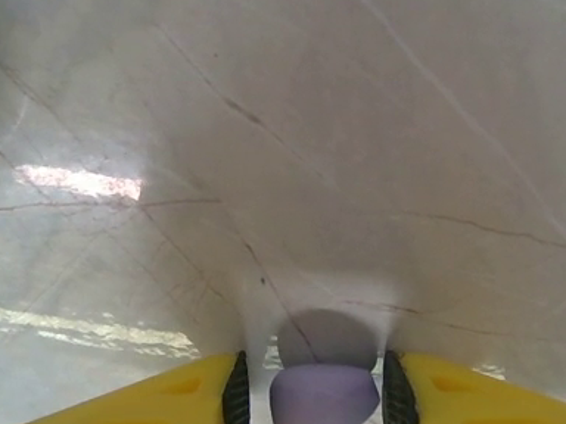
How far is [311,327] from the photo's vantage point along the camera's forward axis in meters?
0.090

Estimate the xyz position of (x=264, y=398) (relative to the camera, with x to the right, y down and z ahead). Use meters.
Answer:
(-0.003, 0.031, 0.100)

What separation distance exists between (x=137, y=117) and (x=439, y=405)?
0.169 feet

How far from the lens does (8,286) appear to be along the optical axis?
0.092m

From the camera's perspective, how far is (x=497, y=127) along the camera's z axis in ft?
0.225

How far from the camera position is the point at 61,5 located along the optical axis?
6.6 cm

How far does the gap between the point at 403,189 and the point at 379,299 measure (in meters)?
0.019

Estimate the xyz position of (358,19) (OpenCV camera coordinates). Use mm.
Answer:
(9, -22, 63)

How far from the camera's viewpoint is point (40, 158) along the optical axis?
78 mm

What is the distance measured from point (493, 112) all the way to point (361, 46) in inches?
0.70

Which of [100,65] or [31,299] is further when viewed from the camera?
[31,299]

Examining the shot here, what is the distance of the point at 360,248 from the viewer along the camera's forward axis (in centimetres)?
8.1

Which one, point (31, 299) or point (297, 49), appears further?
point (31, 299)

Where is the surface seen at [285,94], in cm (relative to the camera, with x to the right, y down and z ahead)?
(0.0, -1.4, 6.9)

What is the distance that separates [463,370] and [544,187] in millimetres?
28

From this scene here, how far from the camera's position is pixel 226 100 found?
0.071 metres

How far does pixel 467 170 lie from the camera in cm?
7.2

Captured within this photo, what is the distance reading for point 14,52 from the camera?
0.230 feet

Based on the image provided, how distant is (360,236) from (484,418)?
0.089ft
